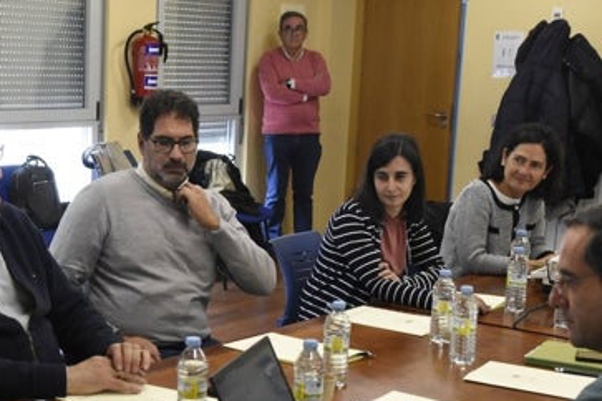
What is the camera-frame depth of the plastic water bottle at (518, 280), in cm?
343.4
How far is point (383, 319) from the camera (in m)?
3.150
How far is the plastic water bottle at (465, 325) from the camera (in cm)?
278.5
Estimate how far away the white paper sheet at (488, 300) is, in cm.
346.0
